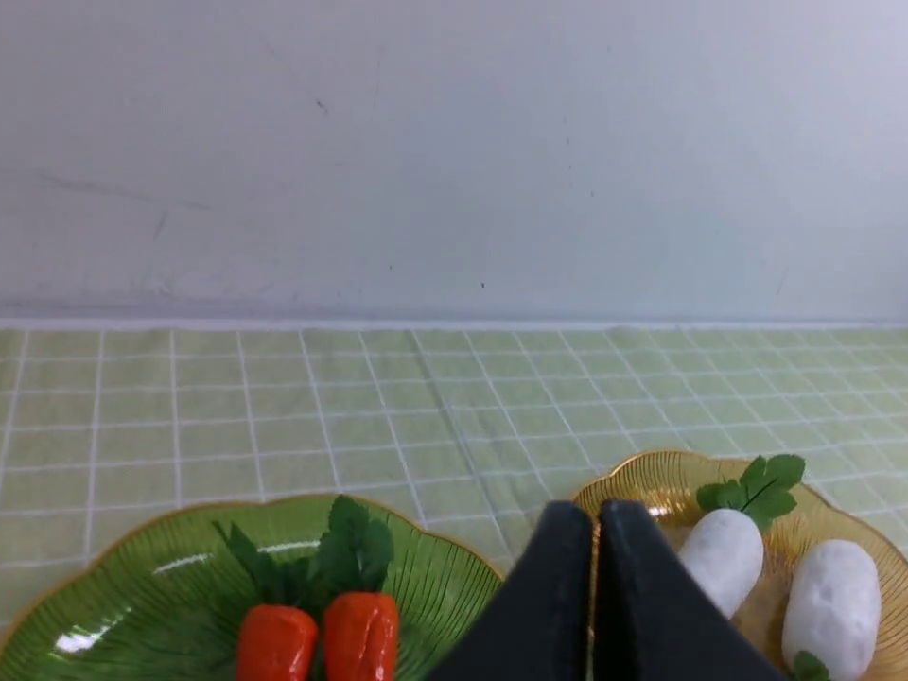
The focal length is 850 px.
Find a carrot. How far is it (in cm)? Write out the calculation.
Position in the image: (360, 616)
Opposite edges: (324, 636), (397, 636)
Apparent size = 397 - 324 = 73 px
Real size ≈ 3.6 cm
Depth = focal length · real size / apparent size = 850 · 3.6 / 73 = 41.9 cm
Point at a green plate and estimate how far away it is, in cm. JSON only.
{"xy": [142, 620], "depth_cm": 43.5}
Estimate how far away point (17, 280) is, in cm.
63.7
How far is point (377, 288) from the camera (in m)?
0.760
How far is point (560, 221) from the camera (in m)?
0.793
